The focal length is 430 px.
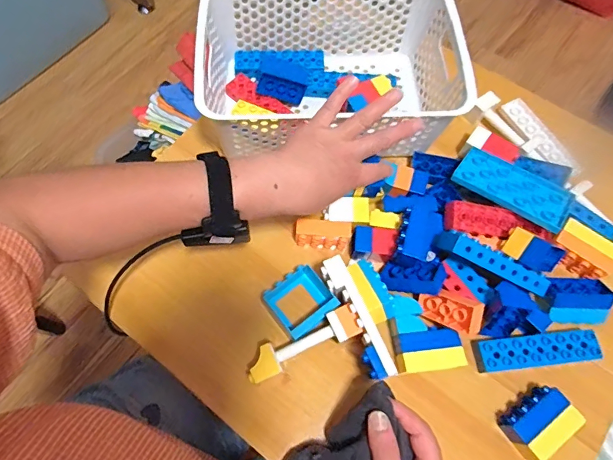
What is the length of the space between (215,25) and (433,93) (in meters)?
0.299

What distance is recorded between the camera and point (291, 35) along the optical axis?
605 mm

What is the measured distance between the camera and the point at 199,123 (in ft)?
1.936

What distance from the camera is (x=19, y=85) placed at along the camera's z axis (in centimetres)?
118.0

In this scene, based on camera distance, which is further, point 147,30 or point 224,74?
point 147,30

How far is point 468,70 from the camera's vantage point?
49.7 cm

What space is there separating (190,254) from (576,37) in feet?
4.962

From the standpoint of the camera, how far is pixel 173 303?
50.6cm

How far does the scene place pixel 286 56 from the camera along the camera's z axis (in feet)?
2.031

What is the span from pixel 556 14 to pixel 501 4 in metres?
0.177

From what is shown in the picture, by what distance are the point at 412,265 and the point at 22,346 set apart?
1.245ft

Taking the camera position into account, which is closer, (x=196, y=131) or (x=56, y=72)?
(x=196, y=131)

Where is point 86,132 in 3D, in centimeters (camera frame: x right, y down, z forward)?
(-62.5, -27.5, 117.2)

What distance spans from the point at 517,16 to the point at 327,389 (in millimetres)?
1450

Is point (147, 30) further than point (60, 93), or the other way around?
point (147, 30)

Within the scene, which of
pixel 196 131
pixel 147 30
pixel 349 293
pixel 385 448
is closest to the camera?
pixel 385 448

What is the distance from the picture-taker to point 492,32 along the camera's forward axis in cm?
141.0

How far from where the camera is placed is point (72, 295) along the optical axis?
98.1 cm

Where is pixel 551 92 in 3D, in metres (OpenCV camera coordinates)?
(0.724, -0.410, 1.340)

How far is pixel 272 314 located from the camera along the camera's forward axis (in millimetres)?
495

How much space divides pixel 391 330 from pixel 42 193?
1.203ft

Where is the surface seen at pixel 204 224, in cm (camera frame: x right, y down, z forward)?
(-9.4, -0.5, 38.6)

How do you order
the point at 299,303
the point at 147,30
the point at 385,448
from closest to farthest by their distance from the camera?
the point at 385,448
the point at 299,303
the point at 147,30
